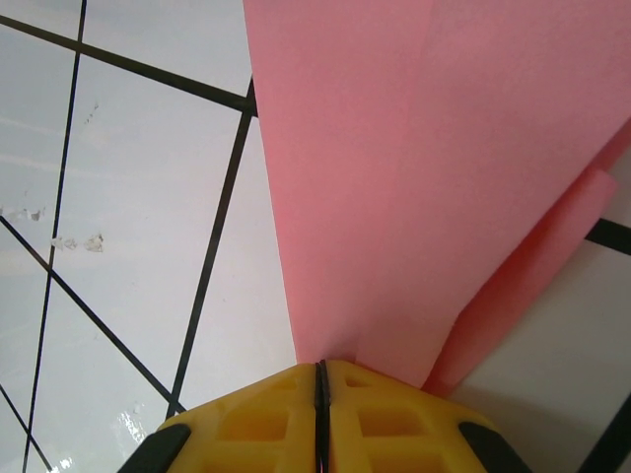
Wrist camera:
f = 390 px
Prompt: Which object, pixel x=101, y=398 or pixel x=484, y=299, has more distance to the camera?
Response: pixel x=101, y=398

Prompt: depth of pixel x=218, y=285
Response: 11.6 cm

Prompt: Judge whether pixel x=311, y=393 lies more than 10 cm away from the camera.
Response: no

